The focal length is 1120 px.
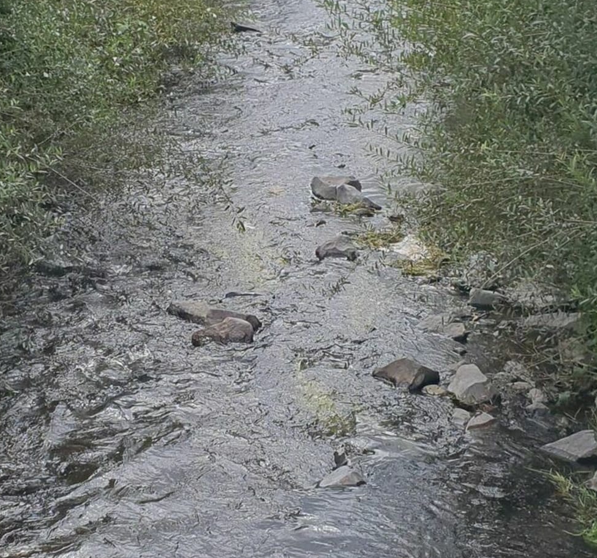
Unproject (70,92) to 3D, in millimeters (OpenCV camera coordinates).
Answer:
(-2111, -1730, 10404)

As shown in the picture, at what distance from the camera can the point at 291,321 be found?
10046 millimetres

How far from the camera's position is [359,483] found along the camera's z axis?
7.75 meters

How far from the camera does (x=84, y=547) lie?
7.00 metres

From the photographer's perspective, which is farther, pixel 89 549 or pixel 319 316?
pixel 319 316

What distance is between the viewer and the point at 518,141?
785cm

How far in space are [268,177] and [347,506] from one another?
622 cm

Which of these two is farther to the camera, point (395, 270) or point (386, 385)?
point (395, 270)

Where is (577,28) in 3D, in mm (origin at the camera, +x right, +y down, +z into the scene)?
(1808, -1626, 7467)

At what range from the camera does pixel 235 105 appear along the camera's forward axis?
15.2 metres

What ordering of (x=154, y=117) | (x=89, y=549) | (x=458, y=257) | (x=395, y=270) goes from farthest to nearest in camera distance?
(x=154, y=117), (x=395, y=270), (x=458, y=257), (x=89, y=549)

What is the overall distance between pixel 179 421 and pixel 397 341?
7.23 ft

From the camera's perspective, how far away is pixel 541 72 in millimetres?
7738

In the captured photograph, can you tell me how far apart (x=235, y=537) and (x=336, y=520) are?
0.69 metres

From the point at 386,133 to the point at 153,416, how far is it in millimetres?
5518

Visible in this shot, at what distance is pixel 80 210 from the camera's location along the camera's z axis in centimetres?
1181

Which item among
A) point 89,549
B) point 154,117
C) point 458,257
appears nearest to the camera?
point 89,549

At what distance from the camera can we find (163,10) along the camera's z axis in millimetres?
14994

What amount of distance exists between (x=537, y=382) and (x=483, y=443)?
2.98 feet

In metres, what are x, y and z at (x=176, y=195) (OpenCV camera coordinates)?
(-1.38, -0.94, 12.65)

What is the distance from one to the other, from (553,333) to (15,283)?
4912 millimetres

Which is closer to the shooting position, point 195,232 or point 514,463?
point 514,463

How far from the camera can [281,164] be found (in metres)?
13.4
